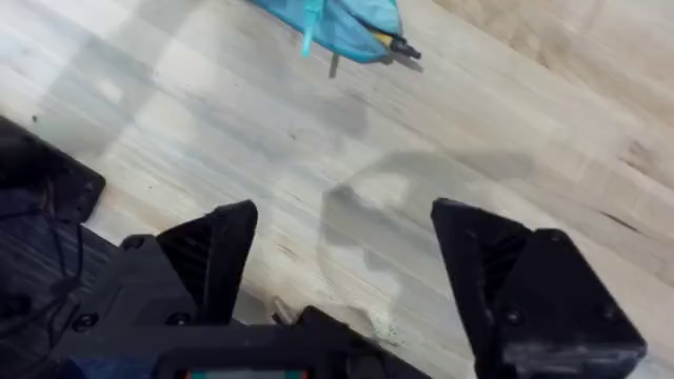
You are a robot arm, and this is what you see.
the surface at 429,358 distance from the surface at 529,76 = 35 centimeters
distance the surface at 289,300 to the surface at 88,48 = 40 centimeters
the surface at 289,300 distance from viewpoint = 48 centimeters
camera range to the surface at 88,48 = 47 centimeters
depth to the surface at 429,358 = 47 centimeters
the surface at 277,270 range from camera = 48 centimeters
